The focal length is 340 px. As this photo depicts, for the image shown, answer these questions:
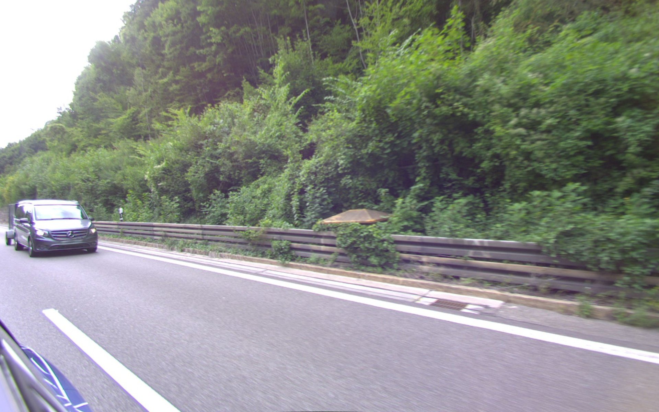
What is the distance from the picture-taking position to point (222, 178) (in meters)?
13.6

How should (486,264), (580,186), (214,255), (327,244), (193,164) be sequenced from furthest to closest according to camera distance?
(193,164)
(214,255)
(327,244)
(580,186)
(486,264)

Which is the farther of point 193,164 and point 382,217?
point 193,164

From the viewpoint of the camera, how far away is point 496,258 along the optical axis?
220 inches

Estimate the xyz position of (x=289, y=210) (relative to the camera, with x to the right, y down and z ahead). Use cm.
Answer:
(-101, 16, 985)

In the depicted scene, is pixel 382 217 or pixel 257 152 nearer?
pixel 382 217

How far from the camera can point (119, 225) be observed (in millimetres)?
16549

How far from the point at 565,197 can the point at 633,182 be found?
108 cm

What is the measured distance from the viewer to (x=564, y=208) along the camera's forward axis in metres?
5.48

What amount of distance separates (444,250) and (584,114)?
3236mm

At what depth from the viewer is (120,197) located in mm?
21590

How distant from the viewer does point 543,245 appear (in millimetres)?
5151

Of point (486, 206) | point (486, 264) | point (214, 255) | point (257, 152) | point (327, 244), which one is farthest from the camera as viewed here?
point (257, 152)

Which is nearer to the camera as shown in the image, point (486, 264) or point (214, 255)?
point (486, 264)

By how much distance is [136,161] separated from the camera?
21.9 meters

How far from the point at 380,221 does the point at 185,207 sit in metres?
11.7

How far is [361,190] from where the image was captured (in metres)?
9.55

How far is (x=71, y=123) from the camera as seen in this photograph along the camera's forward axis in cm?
5592

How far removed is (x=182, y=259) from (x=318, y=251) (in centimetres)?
493

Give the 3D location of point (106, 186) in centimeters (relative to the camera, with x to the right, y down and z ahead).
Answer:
(-1355, -113, 2129)

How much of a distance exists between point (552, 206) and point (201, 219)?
42.8ft

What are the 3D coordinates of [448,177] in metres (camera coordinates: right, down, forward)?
(2.89, -0.62, 8.00)

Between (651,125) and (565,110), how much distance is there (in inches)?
48.4
